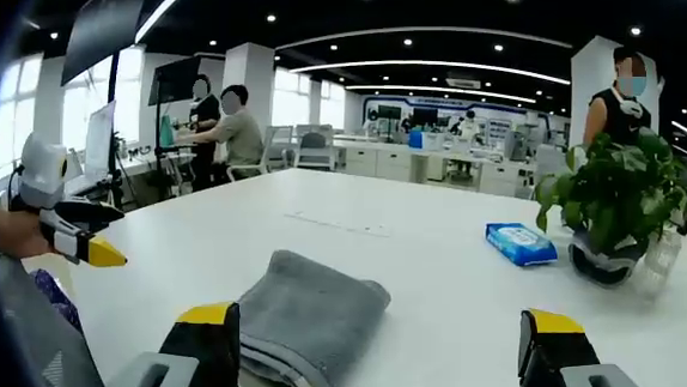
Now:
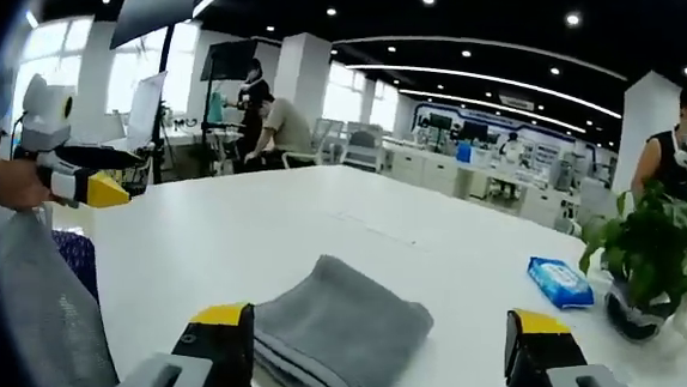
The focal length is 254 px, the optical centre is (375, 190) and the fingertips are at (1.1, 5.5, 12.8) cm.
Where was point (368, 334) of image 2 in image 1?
[326, 316]
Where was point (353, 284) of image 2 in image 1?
[308, 272]
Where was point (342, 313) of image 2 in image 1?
[301, 300]
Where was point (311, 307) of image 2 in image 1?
[270, 298]
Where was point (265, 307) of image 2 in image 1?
[241, 305]
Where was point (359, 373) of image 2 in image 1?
[323, 354]
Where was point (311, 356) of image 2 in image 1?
[274, 342]
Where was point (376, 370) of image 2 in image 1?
[338, 349]
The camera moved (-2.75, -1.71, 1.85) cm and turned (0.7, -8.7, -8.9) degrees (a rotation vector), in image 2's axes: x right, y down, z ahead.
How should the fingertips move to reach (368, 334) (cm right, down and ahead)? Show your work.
Same point in image 1: (326, 316)
Lens distortion: too large to triangulate
Estimated depth: about 22.7 cm
Right of the camera: about -0.8 cm
Down from the camera: about 14.5 cm
From the fingertips = (right, down, depth) - fingertips = (-0.8, 14.5, 22.7) - (1.1, 5.5, 12.8) = (-1.9, 9.0, 9.9) cm
Would closing now pinch that exact spot? no
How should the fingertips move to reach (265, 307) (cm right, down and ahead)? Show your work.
Same point in image 1: (241, 305)
Lens distortion: significant, but it mostly cancels in the depth
With the camera's turn undone = (241, 305) rotated by (-0.7, 8.7, 8.9) degrees = (271, 283)
Parallax in y = 283 - 307 = -24 px
Pixels from centre = 283 - 190 = 93 px
Depth = (focal length * move down - pixels from centre * move ahead) / parallax = (254 * (-1.71) - 93 * 1.85) / (-24) = (-434.34 - 172.05) / (-24) = -606.39 / (-24) = 25.3 cm
Right of the camera: about -12.9 cm
Down from the camera: about 13.7 cm
From the fingertips = (right, down, depth) - fingertips = (-12.9, 13.7, 25.3) - (1.1, 5.5, 12.8) = (-14.0, 8.2, 12.5) cm
Would closing now pinch that exact spot? no
